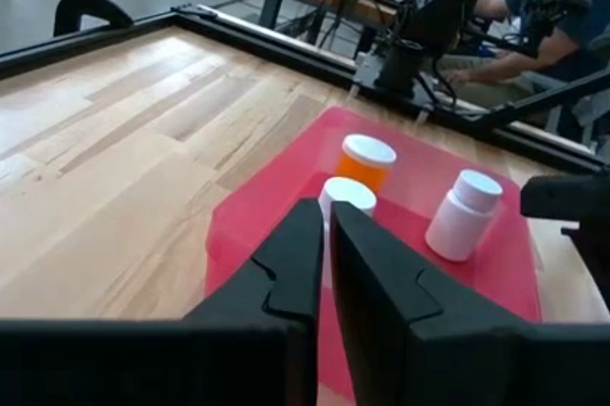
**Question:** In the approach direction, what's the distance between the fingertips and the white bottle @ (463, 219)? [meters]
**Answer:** 0.248 meters

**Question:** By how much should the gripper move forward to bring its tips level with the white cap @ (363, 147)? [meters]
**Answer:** 0.273 meters

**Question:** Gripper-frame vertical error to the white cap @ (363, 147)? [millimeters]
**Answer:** 83 millimeters down

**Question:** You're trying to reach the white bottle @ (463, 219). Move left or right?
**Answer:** Right

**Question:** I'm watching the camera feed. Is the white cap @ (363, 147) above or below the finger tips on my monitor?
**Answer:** Above

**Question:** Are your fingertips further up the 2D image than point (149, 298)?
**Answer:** Yes

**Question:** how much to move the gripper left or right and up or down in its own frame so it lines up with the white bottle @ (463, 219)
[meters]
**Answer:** 0.132 meters to the right and 0.135 meters down

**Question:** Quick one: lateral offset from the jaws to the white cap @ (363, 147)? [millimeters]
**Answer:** 52 millimeters to the right

